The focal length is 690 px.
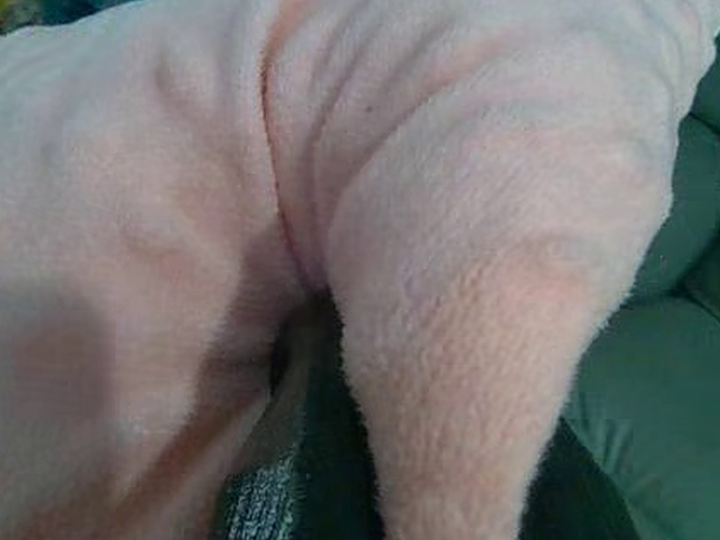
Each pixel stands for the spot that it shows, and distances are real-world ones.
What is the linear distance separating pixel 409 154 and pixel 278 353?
3.6 centimetres

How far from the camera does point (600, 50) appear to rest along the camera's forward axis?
3.58 inches

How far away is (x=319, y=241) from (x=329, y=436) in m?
0.04

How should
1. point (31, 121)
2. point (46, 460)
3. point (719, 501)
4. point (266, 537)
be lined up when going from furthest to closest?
point (719, 501), point (31, 121), point (46, 460), point (266, 537)

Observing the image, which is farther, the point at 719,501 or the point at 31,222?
the point at 719,501

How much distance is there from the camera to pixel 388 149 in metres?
0.08

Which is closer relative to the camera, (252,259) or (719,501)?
(252,259)

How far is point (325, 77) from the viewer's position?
0.10 metres

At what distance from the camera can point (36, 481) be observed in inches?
3.41

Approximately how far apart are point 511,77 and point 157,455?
0.210 ft

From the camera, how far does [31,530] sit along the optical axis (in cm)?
8.4

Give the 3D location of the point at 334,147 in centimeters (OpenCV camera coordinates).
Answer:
(-0.3, -1.6, 9.3)

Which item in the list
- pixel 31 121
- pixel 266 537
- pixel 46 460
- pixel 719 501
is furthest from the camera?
pixel 719 501

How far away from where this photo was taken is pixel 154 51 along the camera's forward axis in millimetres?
113

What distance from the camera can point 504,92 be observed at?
7.6 cm

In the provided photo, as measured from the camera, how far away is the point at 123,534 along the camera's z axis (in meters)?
0.09

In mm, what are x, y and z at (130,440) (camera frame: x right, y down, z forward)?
(-30, 22, 90)

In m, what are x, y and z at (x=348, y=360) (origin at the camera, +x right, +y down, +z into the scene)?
(-0.001, 0.009, 0.066)

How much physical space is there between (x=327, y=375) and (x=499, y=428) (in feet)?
0.06

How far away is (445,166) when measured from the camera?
6.8cm
